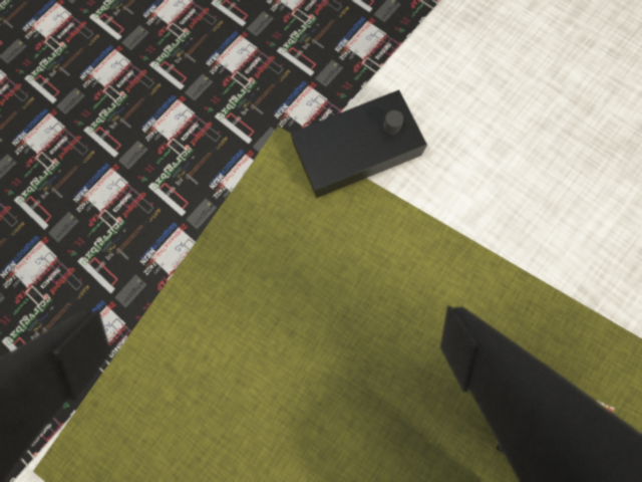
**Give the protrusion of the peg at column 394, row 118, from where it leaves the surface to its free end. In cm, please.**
1.3 cm

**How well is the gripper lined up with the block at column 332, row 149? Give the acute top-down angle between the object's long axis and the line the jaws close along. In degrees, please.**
22 deg

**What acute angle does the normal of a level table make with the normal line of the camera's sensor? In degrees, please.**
11 deg

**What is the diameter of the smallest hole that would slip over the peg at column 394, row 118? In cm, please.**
1.5 cm

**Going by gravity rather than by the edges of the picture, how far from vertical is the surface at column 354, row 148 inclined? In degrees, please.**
90 deg

